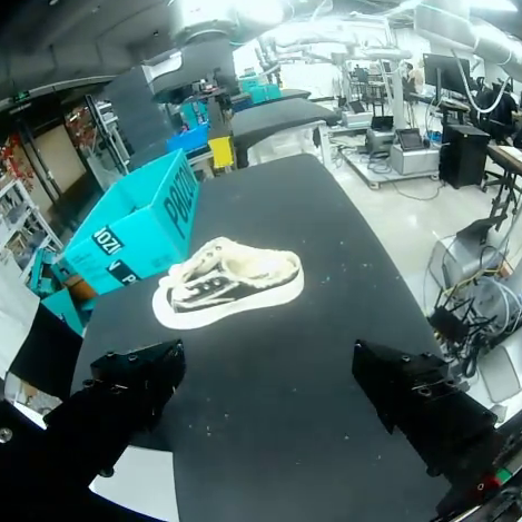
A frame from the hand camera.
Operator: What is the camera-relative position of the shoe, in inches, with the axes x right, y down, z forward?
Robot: (-2.1, 0.7, 12.0)
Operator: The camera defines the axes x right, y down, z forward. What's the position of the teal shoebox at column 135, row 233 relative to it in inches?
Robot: (-10.6, -2.4, 16.0)
